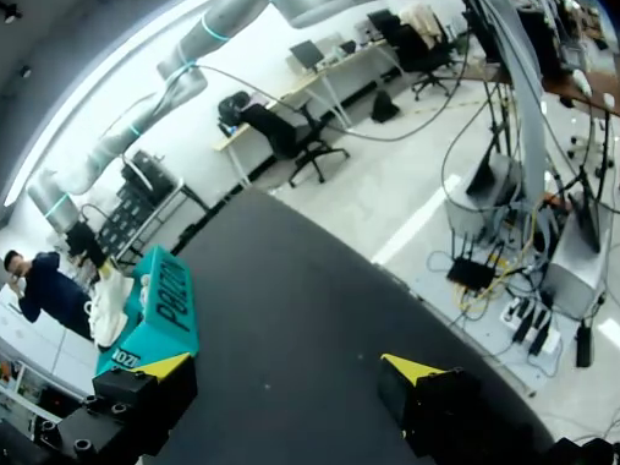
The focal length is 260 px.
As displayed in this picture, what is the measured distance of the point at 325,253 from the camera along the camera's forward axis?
52.6 centimetres

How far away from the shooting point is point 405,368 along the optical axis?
0.281 ft

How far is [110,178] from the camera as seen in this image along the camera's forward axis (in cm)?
235.4

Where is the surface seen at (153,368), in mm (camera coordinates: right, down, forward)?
(-58, 50, 74)

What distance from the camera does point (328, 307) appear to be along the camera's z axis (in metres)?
0.426

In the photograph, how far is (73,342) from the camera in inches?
79.23

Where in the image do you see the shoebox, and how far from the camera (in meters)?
[159,315], 0.486 meters

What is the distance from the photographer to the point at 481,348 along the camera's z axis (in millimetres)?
725

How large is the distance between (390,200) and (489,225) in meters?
0.902

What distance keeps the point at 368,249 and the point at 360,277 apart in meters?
1.142

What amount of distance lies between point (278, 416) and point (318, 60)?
3598mm

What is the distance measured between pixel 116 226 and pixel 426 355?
314.0 centimetres

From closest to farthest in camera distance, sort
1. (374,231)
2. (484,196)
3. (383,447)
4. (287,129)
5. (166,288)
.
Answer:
(383,447), (166,288), (484,196), (374,231), (287,129)

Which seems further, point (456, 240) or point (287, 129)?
point (287, 129)

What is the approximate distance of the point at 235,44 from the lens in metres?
2.576

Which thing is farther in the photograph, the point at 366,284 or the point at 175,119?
the point at 175,119

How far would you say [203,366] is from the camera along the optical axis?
18.71 inches

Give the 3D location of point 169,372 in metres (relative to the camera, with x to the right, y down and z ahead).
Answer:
(-0.051, 0.051, 0.074)
